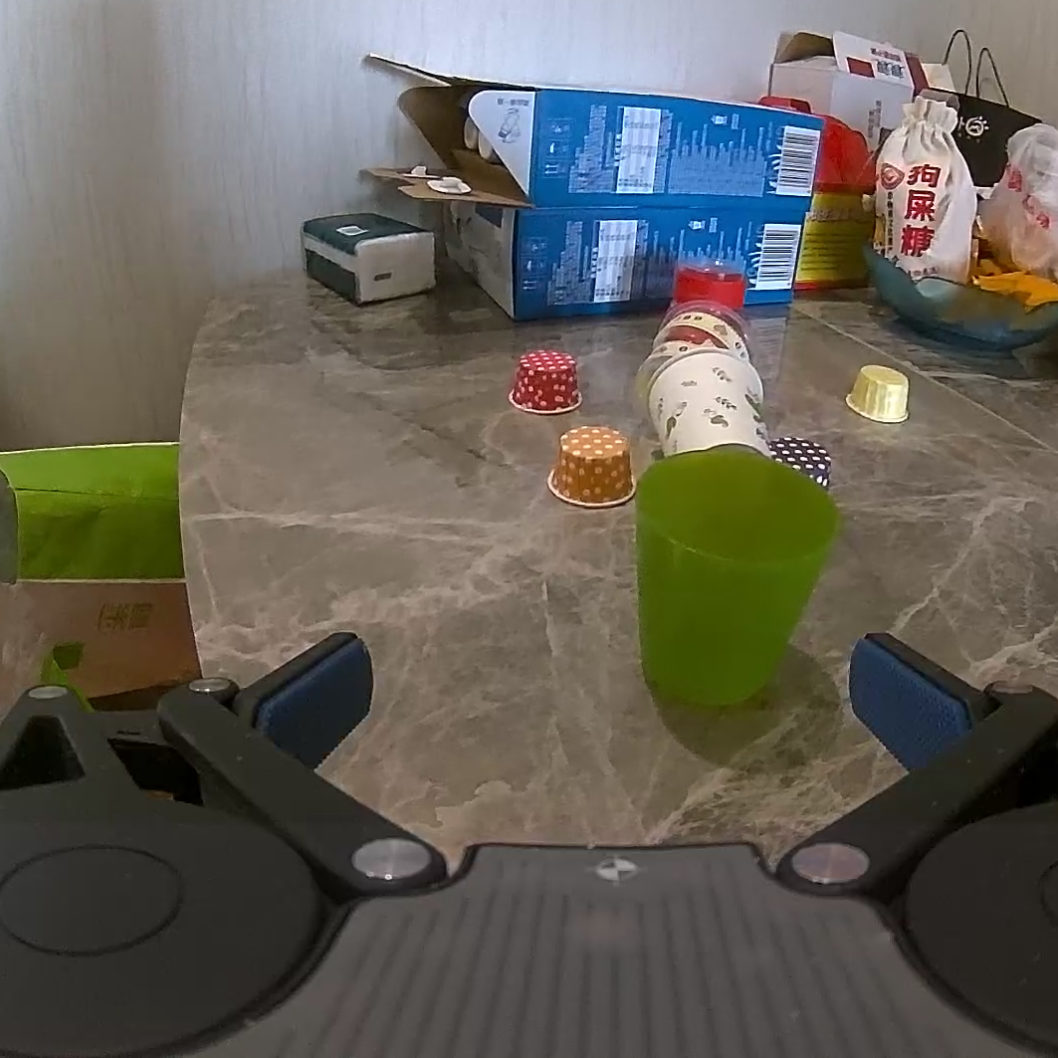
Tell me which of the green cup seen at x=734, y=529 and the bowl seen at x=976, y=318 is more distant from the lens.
The bowl
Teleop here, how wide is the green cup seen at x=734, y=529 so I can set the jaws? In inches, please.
2.5in
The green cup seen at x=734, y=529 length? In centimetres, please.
10.0cm
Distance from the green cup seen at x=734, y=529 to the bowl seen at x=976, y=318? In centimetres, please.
49.4cm
